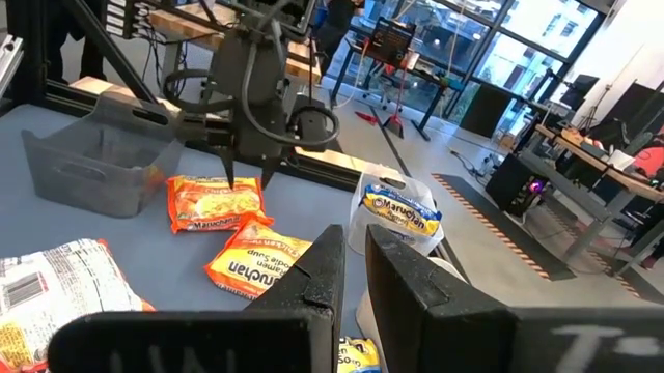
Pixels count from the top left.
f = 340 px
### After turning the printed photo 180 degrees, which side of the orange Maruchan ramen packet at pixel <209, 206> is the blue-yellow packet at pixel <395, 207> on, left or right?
Left.

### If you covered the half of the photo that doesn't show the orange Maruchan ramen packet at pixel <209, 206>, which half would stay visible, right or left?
Left.

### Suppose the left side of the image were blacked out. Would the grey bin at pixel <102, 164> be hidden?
Yes.

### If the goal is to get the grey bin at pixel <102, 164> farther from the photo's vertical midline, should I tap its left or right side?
Right.

